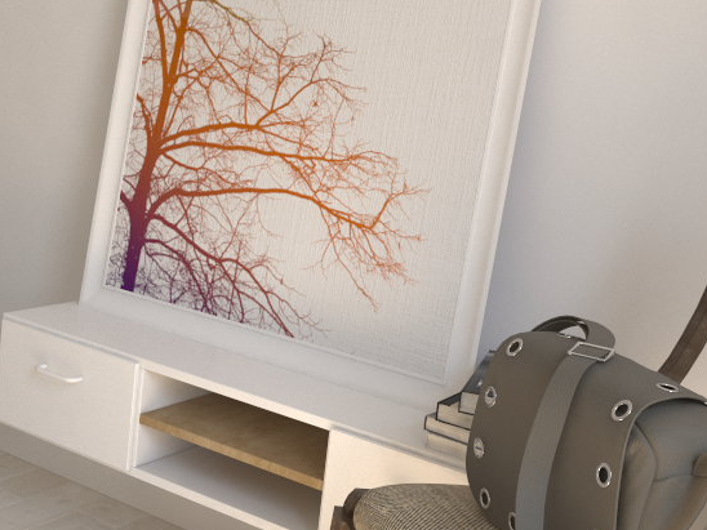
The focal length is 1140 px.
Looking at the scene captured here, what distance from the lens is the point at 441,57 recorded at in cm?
183

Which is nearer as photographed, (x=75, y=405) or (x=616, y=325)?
(x=616, y=325)

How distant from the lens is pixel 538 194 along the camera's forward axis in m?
1.87

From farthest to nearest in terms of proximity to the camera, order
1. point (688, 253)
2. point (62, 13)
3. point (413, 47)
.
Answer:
point (62, 13)
point (413, 47)
point (688, 253)

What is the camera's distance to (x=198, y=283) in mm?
2085

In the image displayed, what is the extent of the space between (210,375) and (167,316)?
11.2 inches

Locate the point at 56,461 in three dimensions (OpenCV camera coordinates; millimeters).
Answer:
(-660, 434, 2524)

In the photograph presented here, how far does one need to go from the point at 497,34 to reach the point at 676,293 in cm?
49

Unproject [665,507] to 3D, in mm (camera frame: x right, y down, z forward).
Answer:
(286, 222, 1072)

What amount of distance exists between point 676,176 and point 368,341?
555mm

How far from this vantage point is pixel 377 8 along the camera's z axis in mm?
1895

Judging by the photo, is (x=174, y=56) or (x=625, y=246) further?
(x=174, y=56)

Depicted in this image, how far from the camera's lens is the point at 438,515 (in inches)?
52.1

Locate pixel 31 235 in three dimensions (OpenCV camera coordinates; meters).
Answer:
(-0.72, -0.07, 2.52)

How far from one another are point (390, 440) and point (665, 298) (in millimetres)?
481

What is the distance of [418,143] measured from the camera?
1851mm

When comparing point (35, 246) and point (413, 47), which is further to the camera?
point (35, 246)

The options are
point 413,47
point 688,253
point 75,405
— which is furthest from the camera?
point 75,405

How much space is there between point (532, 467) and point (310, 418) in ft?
2.10

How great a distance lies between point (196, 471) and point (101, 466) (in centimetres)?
55

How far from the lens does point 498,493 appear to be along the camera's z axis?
50.5 inches

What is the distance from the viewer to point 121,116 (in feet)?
7.19

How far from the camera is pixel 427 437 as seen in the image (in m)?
1.66
